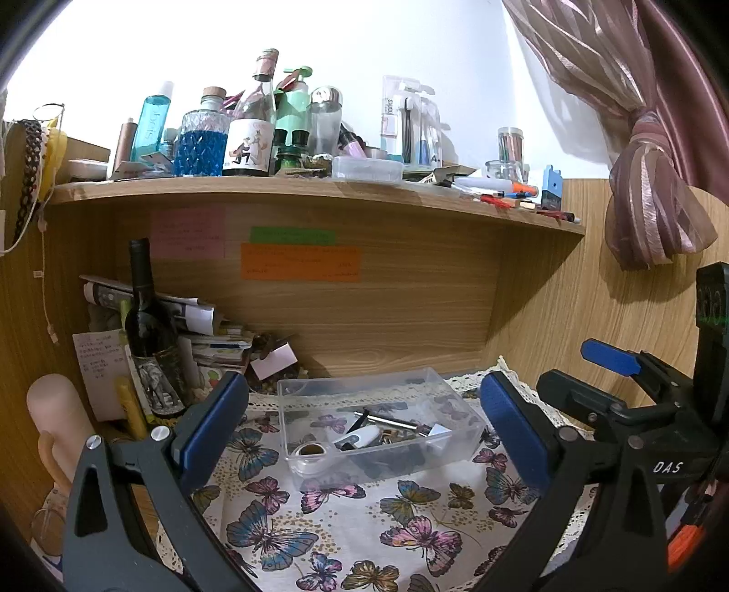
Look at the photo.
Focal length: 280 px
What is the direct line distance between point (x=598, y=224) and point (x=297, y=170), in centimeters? about 44.0 cm
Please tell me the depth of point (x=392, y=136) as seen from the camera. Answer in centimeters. about 40.8 cm
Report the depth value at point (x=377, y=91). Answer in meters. about 0.425 m
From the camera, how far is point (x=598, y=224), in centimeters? about 31.7 cm
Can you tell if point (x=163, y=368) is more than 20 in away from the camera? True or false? false
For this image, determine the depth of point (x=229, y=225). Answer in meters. about 0.415 m
